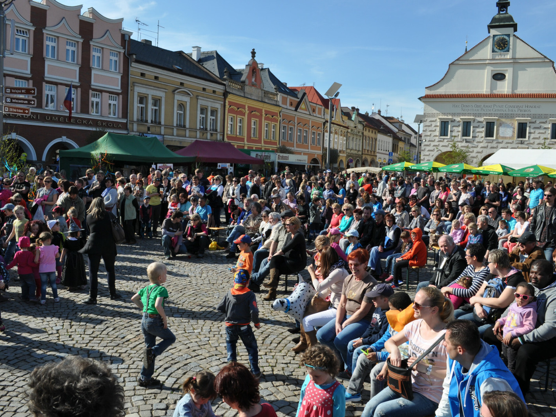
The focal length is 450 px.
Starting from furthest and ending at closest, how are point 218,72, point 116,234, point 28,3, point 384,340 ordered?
point 218,72 → point 28,3 → point 116,234 → point 384,340

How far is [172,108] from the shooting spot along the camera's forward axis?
33.0 metres

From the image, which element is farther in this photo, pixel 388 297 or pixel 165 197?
pixel 165 197

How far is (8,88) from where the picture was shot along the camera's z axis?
12.3 m

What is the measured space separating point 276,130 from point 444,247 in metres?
39.3

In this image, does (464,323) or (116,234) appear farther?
(116,234)

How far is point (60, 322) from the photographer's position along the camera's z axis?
259 inches

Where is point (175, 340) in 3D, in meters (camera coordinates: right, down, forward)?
(-1.17, 1.50, 5.14)

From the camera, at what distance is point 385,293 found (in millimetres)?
4933

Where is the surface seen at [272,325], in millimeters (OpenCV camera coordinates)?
(-82, 1758, 6786)

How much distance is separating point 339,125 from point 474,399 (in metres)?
60.2

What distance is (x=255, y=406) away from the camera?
3099 millimetres

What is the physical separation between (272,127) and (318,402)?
4254cm

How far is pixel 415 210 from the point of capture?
11.3 metres

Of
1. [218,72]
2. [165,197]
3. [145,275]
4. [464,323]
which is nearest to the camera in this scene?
[464,323]

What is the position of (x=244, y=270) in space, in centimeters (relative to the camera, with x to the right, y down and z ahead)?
(-38, 71, 510)

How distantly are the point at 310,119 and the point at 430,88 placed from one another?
1451 cm

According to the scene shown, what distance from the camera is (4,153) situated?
14.5m

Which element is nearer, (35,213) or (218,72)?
(35,213)

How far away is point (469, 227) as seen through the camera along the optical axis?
8800 mm

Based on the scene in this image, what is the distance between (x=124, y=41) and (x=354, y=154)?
143 feet

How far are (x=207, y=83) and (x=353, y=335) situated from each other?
33.4m

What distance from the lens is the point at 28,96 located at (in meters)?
12.3
